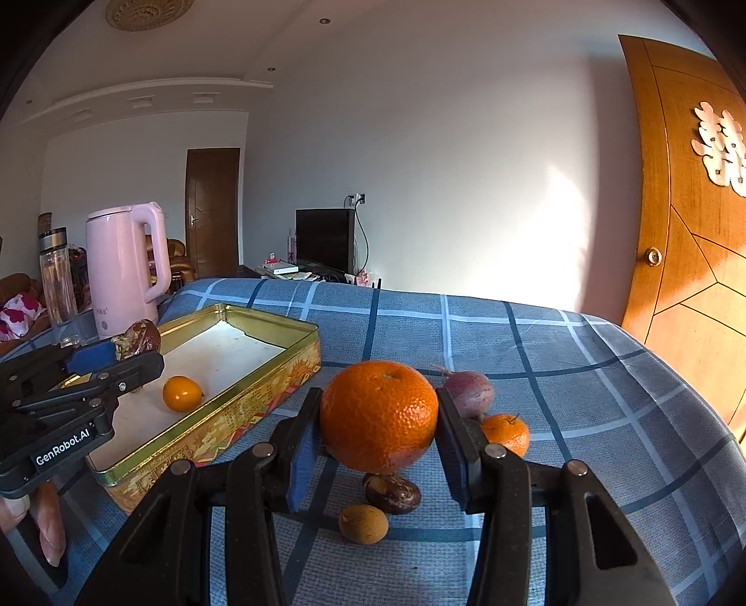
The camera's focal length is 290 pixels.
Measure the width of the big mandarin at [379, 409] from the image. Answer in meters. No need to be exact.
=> about 0.04 m
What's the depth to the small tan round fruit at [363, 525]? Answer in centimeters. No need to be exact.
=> about 13 cm
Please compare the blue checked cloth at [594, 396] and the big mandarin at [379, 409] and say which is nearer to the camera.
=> the big mandarin
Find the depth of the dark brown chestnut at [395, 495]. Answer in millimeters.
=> about 148 mm
